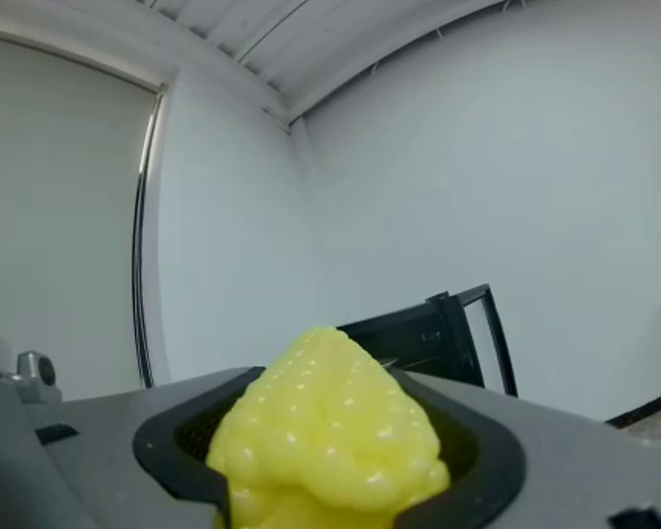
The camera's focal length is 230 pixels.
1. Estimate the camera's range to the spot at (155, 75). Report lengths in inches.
38.6 inches.
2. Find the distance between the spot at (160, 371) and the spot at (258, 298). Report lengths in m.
0.492 metres.
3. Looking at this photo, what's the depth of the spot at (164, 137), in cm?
83.3 centimetres.
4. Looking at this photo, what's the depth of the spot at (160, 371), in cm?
64.5 centimetres.
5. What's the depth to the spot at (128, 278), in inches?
30.5 inches.
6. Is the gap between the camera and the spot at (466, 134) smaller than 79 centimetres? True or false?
False.
